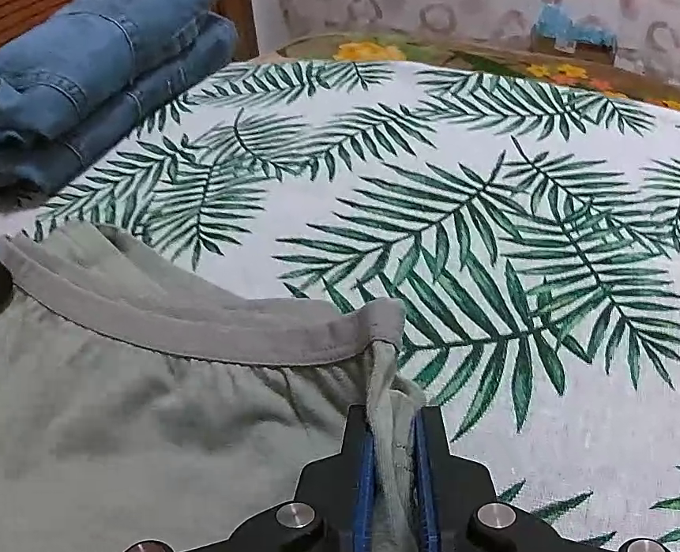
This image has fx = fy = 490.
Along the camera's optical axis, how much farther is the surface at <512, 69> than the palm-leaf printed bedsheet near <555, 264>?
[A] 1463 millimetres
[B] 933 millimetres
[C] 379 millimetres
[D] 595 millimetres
B
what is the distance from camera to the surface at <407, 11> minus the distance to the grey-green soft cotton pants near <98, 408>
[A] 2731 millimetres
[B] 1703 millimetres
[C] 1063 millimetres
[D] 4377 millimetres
B
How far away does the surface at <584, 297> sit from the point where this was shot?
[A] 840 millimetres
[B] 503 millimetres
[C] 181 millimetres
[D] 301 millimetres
C
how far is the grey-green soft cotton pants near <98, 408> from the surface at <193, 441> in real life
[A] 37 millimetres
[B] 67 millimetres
A
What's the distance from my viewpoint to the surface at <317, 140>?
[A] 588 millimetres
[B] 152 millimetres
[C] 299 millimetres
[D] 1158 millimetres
C
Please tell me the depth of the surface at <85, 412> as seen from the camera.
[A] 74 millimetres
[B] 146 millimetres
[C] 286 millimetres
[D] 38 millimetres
B
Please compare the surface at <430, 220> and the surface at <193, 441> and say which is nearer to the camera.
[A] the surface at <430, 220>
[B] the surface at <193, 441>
B
